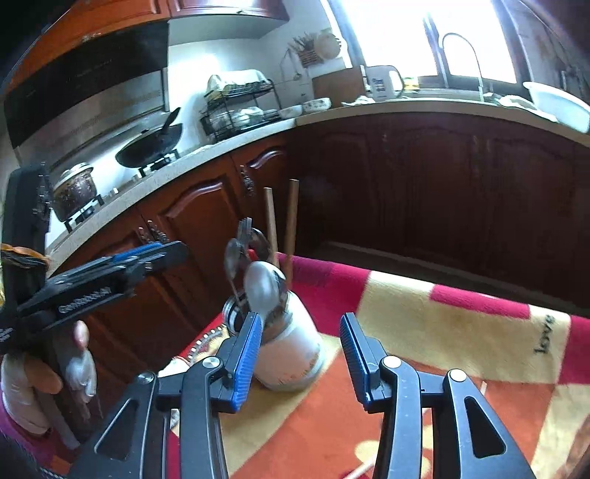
Need depth of the spot at pixel 205,242 from the camera. Measure in centimetres. -> 78.4 cm.
Would the spot at pixel 169,289 be more than 35 cm from the camera in this shot? Write 1 for yes and 0 for no. -> 1
depth of the spot at pixel 258,300
Measure in centimetres. -> 25.3 cm.
The spot at pixel 296,334 — depth, in centimetres? -> 23.0 cm.
Taking 9.7 cm as the threshold, is the spot at pixel 450,336 beyond it from the camera? Write 1 for yes and 0 for no. -> 1
Estimate the distance from the camera to the spot at pixel 439,111. Measure in centimetres. -> 52.6 cm.
